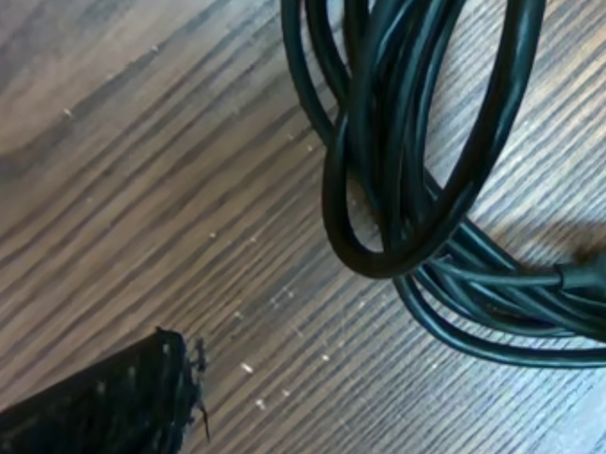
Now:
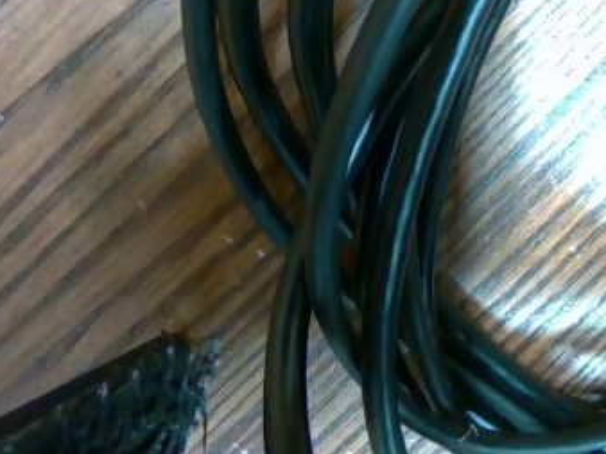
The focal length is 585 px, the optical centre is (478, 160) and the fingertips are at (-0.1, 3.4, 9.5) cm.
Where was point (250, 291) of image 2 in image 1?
[300, 175]
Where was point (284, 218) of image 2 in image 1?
[328, 120]
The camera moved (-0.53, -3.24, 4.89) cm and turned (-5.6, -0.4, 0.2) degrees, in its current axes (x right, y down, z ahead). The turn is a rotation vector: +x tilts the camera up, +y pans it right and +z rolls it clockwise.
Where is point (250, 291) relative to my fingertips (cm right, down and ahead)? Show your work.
Same point in image 1: (300, 175)
Lens distortion: small
Corrected for the turn = (300, 175) rotated by (5.6, 0.4, -0.2) degrees = (304, 118)
Parallax in y = 118 - 291 = -173 px
Pixels from centre = 118 - 160 = -42 px
Depth = (focal length * move down - pixels from centre * move ahead) / parallax = (585 * (-3.24) - (-42) * 4.89) / (-173) = (-1895.4 - (-205.38)) / (-173) = -1690.02 / (-173) = 9.8 cm
Right of the camera = (x - centre x) * depth / focal length = (250 - 478) * 9.8 / 585 = -3.8 cm
Down from the camera = (y - centre y) * depth / focal length = (291 - 160) * 9.8 / 585 = 2.2 cm
From the fingertips = (right, down, depth) - fingertips = (-3.8, 2.2, 9.8) - (-0.1, 3.4, 9.5) = (-3.7, -1.2, 0.3) cm
Between the fingers? maybe
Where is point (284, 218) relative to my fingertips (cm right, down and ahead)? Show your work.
Same point in image 1: (328, 120)
Lens distortion: small
Corrected for the turn = (328, 120) rotated by (5.6, 0.4, -0.2) degrees = (330, 63)
Parallax in y = 63 - 218 = -155 px
Pixels from centre = 63 - 160 = -97 px
Depth = (focal length * move down - pixels from centre * move ahead) / parallax = (585 * (-3.24) - (-97) * 4.89) / (-155) = (-1895.4 - (-474.33)) / (-155) = -1421.07 / (-155) = 9.2 cm
Right of the camera = (x - centre x) * depth / focal length = (284 - 478) * 9.2 / 585 = -3.1 cm
Down from the camera = (y - centre y) * depth / focal length = (218 - 160) * 9.2 / 585 = 0.9 cm
From the fingertips = (right, down, depth) - fingertips = (-3.1, 0.9, 9.2) - (-0.1, 3.4, 9.5) = (-3.0, -2.5, -0.3) cm
Between the fingers? no
